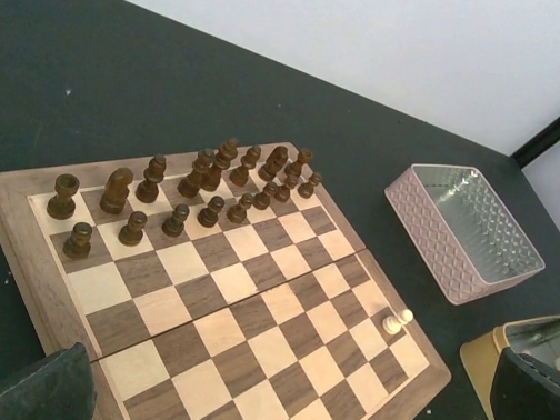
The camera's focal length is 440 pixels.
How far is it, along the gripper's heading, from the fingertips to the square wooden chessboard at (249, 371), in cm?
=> 15.2cm.
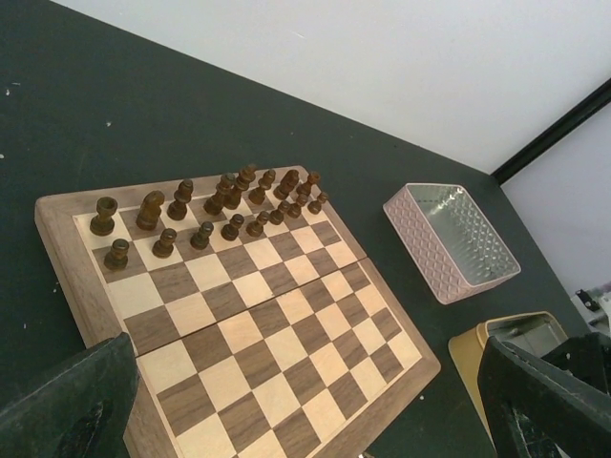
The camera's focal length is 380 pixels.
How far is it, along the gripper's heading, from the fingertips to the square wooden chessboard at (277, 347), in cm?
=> 16.4cm.
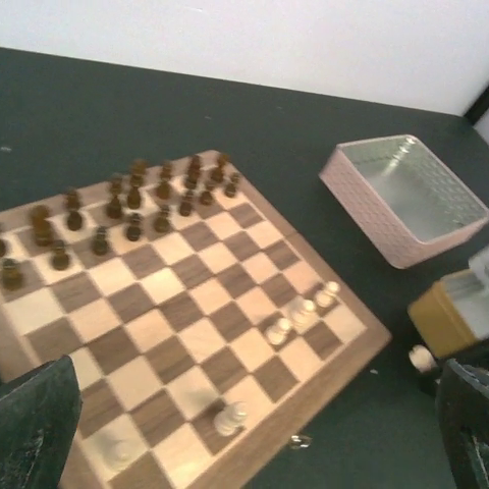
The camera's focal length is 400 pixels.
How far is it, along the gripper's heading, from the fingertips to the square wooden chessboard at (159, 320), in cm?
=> 19.1cm.
